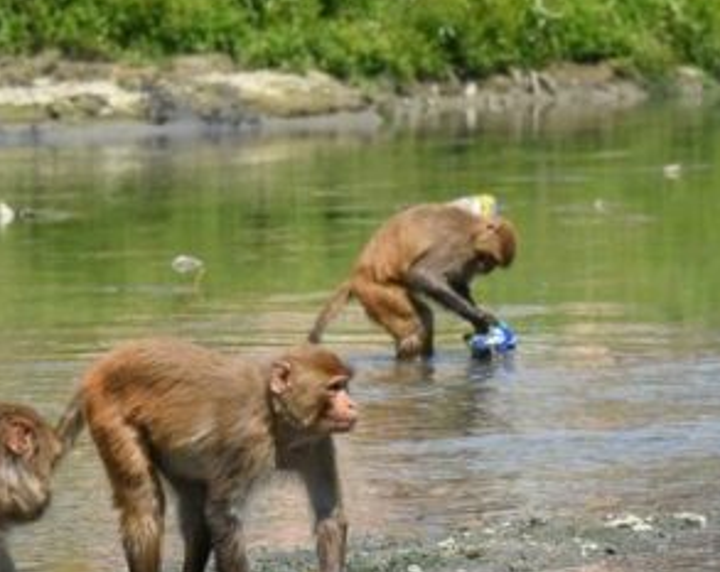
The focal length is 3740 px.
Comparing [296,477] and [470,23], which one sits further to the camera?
[470,23]

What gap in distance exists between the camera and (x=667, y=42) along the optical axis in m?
37.1

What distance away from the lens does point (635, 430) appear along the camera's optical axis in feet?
50.1

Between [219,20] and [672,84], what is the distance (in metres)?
4.94

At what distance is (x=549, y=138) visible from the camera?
1245 inches

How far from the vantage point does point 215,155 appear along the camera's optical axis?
3003 centimetres

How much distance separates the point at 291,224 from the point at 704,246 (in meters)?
2.99

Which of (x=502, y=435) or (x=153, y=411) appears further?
(x=502, y=435)

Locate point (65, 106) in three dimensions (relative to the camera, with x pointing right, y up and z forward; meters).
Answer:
(-2.52, 1.53, 32.08)

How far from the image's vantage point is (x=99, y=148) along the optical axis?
3092cm

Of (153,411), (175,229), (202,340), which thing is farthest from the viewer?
(175,229)

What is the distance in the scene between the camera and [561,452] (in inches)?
583

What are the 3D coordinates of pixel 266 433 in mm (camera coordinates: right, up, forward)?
(-287, -453, 11474)

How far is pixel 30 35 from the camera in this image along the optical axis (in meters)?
33.4

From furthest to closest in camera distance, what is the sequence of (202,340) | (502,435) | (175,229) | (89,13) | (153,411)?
(89,13) → (175,229) → (202,340) → (502,435) → (153,411)

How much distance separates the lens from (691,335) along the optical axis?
61.3 ft

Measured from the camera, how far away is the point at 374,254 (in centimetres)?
1828

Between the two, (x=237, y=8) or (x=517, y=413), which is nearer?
(x=517, y=413)

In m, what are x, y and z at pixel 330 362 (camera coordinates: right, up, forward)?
(-0.09, -0.23, 11.44)

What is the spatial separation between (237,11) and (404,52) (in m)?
1.63

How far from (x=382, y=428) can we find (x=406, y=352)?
8.41ft

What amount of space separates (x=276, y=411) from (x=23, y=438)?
2.14 m

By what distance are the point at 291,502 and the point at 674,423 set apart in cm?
208
